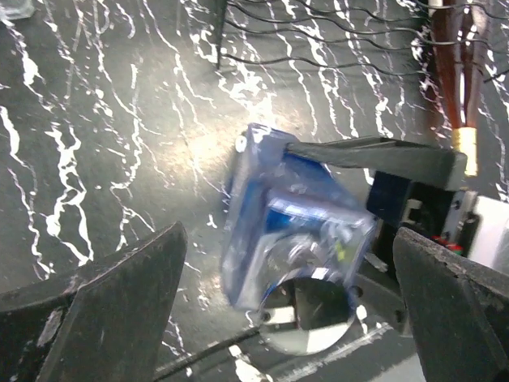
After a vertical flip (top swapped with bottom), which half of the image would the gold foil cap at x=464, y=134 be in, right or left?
right
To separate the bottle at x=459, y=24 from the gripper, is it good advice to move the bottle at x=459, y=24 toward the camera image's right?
yes
